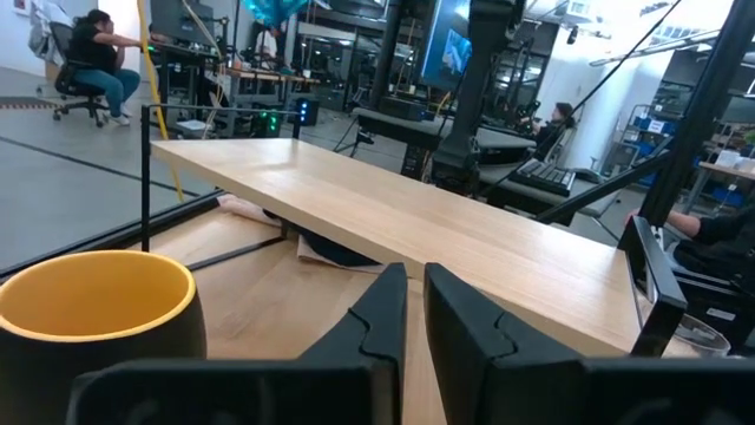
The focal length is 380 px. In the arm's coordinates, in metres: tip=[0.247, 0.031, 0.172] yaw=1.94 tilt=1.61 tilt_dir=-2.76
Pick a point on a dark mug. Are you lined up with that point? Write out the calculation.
Dark mug: at (100, 307)
Going straight down, the gripper lands at: (378, 416)
Gap right in the image ≈ -0.162 m
Gap up in the image ≈ 0.103 m
Image right, in the arm's axes = (cos(yaw), sin(yaw)) = (cos(1.94), sin(1.94)) = (-0.361, 0.933)
Image up, in the arm's axes = (-sin(yaw), cos(yaw)) = (-0.933, -0.361)
Move = gap right × image right + gap up × image up = -0.162 × (-0.361, 0.933) + 0.103 × (-0.933, -0.361) = (-0.038, -0.188) m
Goal = tip + move = (0.247, 0.031) + (-0.038, -0.188) = (0.209, -0.157) m
Length of the move = √((-0.038)² + (-0.188)²) = 0.192 m
Lined up (within 0.02 m)? 0.192 ≥ 0.02, so no
